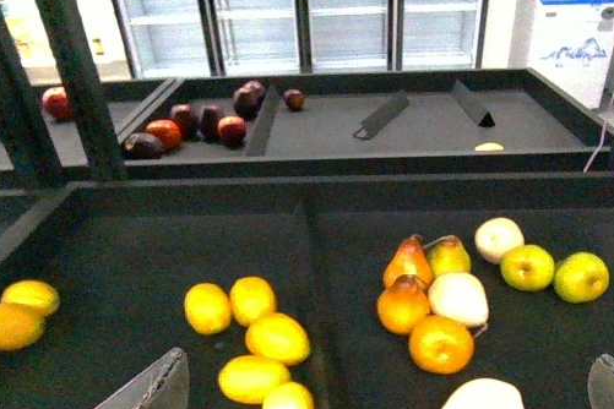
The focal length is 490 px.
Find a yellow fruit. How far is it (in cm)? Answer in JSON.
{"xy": [248, 377], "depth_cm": 58.4}
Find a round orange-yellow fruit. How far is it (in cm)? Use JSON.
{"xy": [439, 341], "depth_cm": 61.8}
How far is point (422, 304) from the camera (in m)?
0.685
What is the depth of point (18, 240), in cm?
80.2
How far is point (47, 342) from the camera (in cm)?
69.1
